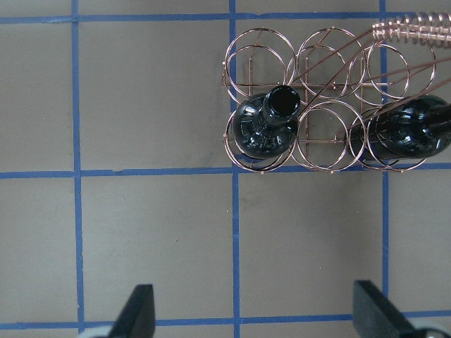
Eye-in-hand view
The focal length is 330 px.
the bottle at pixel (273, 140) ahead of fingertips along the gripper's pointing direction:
0.185 m
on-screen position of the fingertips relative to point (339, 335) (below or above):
above
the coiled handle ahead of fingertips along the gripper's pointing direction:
0.039 m
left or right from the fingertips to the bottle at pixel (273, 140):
right
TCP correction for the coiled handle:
right by 0.103 m, then up by 0.137 m
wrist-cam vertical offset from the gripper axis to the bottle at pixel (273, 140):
up by 0.071 m
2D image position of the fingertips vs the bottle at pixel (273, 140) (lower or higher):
lower
